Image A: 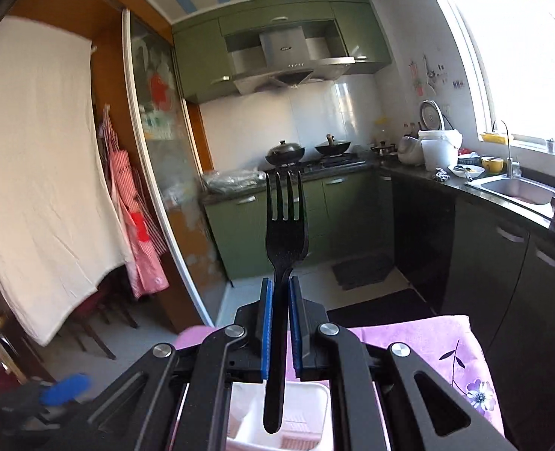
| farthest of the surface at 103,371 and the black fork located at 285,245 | surface at 103,371 |
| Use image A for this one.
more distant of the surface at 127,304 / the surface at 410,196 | surface at 127,304 |
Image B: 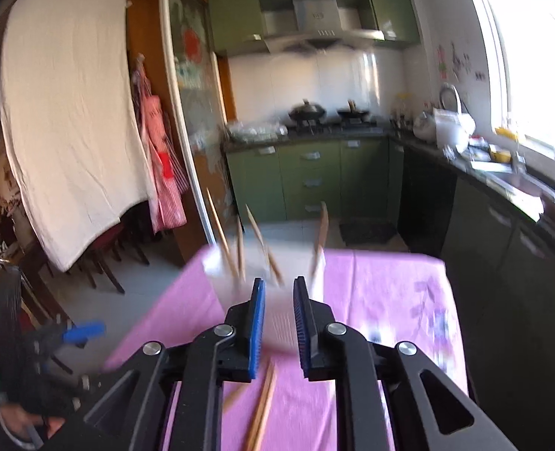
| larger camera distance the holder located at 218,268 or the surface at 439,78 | surface at 439,78 |
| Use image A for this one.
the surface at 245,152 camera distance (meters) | 2.03 |
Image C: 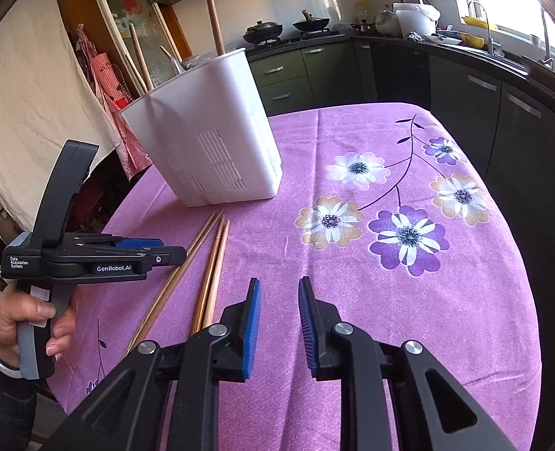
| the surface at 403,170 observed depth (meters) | 0.23 |
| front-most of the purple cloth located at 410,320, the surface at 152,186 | purple cloth located at 410,320 |
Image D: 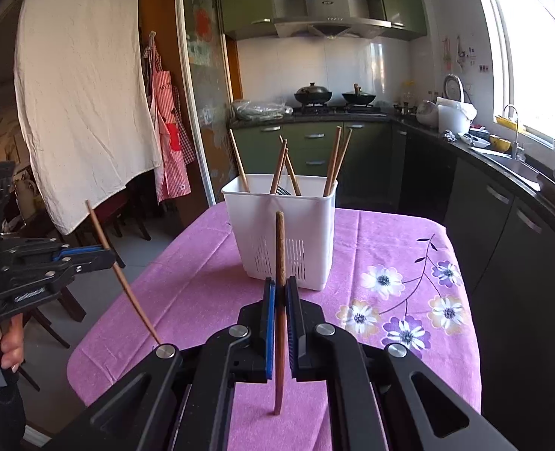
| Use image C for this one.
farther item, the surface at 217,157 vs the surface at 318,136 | surface at 318,136 |
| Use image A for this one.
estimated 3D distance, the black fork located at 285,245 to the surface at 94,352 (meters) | 2.16 |
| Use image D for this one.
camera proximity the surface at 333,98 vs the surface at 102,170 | surface at 102,170 |
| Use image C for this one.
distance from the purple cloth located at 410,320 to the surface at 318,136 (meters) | 0.28 |
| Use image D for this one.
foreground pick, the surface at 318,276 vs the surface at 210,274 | surface at 318,276 |
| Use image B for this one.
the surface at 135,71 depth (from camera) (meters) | 0.93 |
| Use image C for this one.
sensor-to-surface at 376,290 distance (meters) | 0.15 |
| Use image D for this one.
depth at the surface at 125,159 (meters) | 1.01 |
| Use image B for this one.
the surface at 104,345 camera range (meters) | 1.07 |
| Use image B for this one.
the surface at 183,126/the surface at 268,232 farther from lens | surface at 268,232 |
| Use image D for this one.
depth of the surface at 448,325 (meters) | 0.24 |
